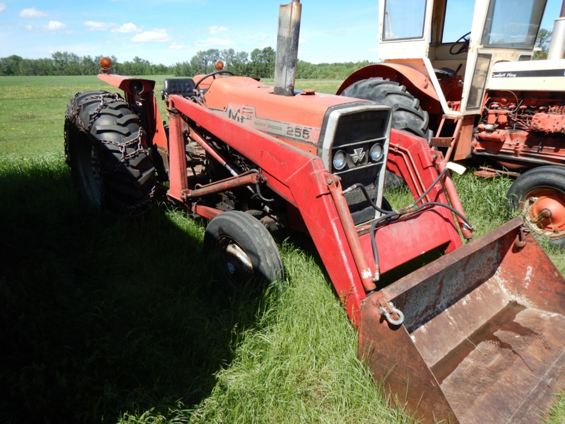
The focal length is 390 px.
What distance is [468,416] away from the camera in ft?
6.38

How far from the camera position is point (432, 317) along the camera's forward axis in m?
2.47

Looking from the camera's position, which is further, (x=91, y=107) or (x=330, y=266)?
(x=91, y=107)

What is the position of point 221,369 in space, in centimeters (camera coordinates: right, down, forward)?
(-35, 89, 220)

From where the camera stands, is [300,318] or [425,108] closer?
[300,318]

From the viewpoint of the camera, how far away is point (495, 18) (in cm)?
423

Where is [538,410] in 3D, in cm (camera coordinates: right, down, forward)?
(133, 103, 201)

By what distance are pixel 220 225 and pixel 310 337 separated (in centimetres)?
101

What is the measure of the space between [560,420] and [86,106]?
13.6 ft

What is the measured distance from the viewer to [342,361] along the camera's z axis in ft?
7.13

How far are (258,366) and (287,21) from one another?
2.25m

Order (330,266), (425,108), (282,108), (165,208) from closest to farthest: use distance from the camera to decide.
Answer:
(330,266), (282,108), (165,208), (425,108)

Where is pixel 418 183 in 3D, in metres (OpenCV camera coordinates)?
(1.07, -0.22, 3.03)

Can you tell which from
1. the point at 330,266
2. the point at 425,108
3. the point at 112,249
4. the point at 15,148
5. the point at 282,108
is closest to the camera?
the point at 330,266

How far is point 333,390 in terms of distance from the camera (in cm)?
206

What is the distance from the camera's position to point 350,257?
2191mm

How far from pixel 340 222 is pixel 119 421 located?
59.5 inches

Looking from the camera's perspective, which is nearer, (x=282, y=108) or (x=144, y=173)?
(x=282, y=108)

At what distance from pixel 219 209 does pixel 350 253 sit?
165 centimetres

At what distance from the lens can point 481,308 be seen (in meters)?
2.68

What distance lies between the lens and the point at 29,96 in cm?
2225

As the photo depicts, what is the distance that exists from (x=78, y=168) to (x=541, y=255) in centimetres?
427

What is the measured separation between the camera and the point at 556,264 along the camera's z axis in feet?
11.1
